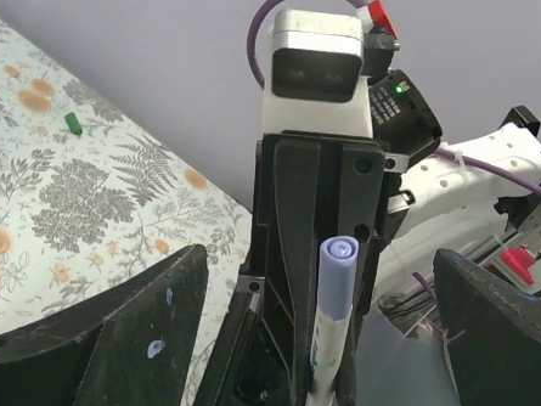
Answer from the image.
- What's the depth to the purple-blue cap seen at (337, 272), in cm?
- Roughly 15.0 cm from the viewpoint.
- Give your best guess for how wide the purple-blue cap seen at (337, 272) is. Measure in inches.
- Just about 0.4 in.
